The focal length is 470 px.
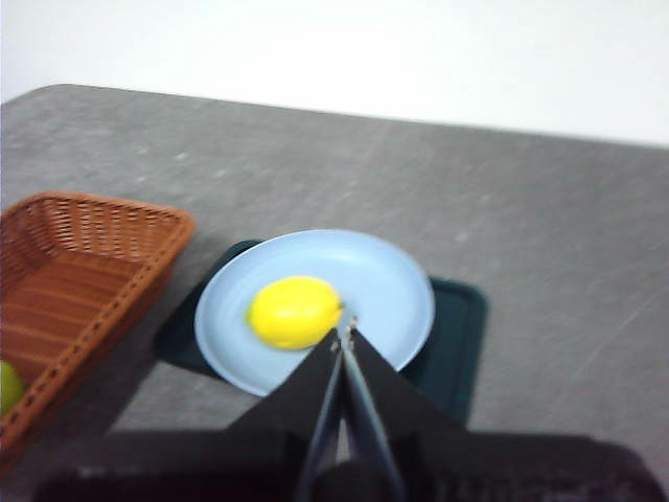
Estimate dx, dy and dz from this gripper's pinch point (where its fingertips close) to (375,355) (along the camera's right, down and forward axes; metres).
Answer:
(0.007, -0.005, -0.012)

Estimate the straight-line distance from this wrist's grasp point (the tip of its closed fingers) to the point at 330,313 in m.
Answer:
0.25

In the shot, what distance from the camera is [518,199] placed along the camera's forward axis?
0.58 meters

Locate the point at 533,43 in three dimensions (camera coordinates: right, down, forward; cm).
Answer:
(25.9, -28.0, 64.3)

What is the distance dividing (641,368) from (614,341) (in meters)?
0.03

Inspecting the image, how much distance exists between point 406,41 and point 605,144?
32.3 cm

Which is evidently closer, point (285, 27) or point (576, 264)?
point (576, 264)

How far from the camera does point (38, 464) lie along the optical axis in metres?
0.33

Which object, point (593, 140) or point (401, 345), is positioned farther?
point (593, 140)

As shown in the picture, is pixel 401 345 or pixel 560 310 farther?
pixel 560 310

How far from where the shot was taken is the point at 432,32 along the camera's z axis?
67.4 cm

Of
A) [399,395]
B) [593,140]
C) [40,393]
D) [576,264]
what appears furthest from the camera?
[593,140]

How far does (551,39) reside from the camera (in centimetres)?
63.4

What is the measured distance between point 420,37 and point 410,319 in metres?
0.46

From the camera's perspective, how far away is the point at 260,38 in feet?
2.47

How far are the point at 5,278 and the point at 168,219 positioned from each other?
0.17 meters

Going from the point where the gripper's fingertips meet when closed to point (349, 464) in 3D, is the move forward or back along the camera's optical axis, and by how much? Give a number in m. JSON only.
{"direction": "back", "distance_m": 0.019}

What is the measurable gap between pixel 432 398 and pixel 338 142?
17.48 inches

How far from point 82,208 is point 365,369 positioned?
18.56 inches

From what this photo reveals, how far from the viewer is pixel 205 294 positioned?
41.2cm

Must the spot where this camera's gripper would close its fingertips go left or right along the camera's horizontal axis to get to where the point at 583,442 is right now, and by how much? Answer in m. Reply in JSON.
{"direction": "right", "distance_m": 0.028}

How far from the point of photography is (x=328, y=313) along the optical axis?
1.221 ft

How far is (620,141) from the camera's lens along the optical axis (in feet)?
2.24

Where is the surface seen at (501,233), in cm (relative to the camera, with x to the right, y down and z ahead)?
(17.6, -1.8, 52.5)

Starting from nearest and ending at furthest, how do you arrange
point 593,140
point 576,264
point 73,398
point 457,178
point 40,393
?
point 40,393 < point 73,398 < point 576,264 < point 457,178 < point 593,140

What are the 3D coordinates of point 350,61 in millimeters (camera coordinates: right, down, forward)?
(12, -293, 733)

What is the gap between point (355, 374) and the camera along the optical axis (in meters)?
0.10
